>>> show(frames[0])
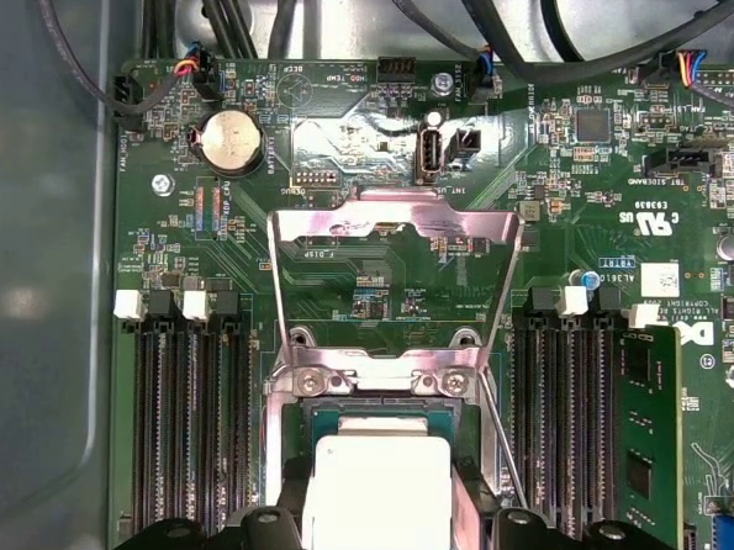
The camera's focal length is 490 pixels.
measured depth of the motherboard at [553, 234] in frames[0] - 6.6 inches
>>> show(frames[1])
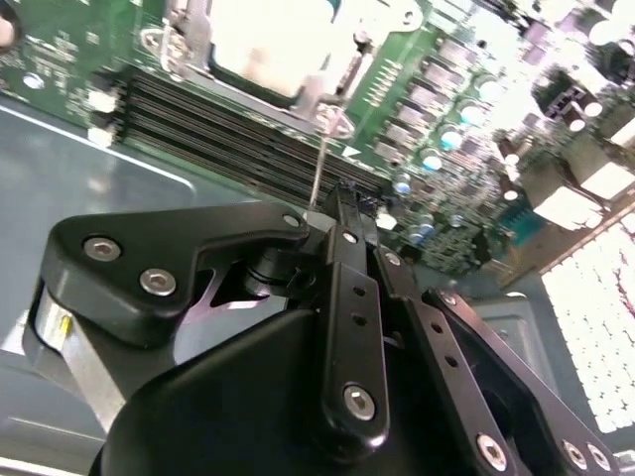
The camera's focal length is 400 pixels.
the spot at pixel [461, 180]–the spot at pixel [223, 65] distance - 5.1 inches
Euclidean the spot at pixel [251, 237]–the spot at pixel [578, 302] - 6.0 inches
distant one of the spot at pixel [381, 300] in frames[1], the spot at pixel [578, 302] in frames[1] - The spot at pixel [578, 302] in frames[1]
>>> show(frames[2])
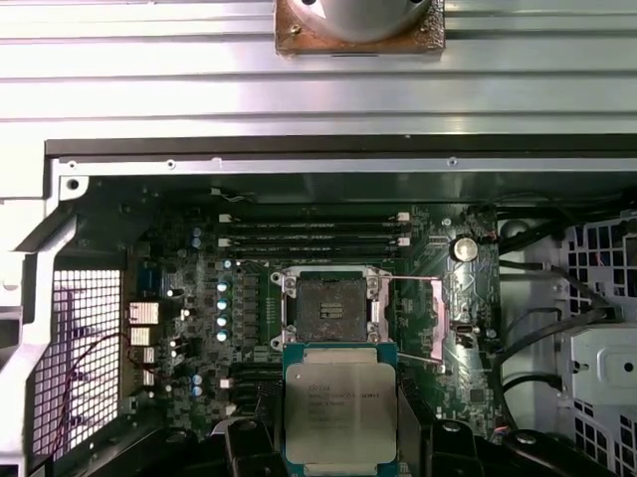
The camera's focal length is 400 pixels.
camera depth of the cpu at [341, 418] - 6.0 inches
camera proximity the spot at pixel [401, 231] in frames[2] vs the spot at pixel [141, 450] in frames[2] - The spot at pixel [141, 450] in frames[2]
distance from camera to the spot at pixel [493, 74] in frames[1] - 6.5 inches
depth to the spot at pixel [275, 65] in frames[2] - 14.4 inches
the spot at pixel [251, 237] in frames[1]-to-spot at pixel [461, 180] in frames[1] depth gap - 4.2 inches
